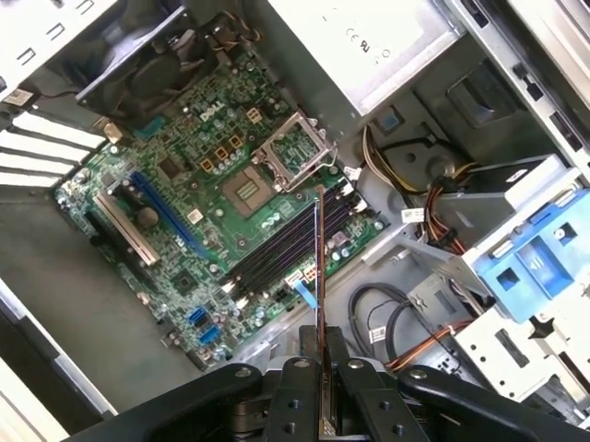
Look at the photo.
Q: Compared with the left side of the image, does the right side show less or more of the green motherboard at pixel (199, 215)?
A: less
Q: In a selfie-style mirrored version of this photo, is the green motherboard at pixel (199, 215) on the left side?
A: no
